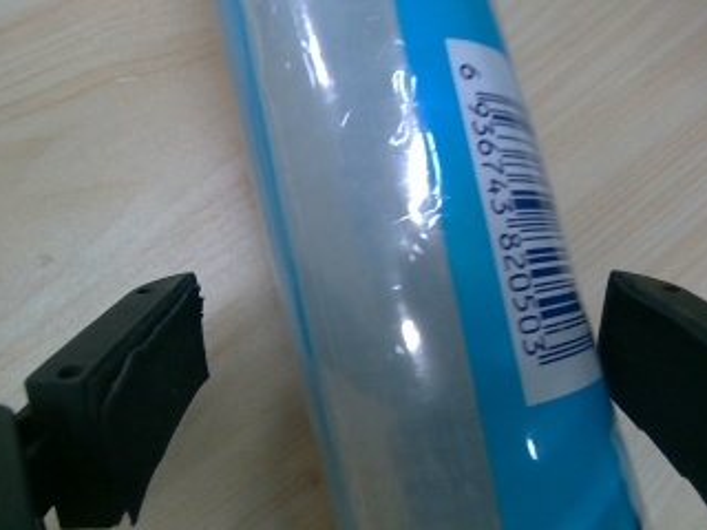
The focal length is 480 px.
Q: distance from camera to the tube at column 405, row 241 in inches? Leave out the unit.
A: 2.9
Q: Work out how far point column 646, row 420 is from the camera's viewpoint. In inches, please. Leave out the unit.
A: 3.2
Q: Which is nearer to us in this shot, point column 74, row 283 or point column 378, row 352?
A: point column 378, row 352
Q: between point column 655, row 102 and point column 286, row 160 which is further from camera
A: point column 655, row 102
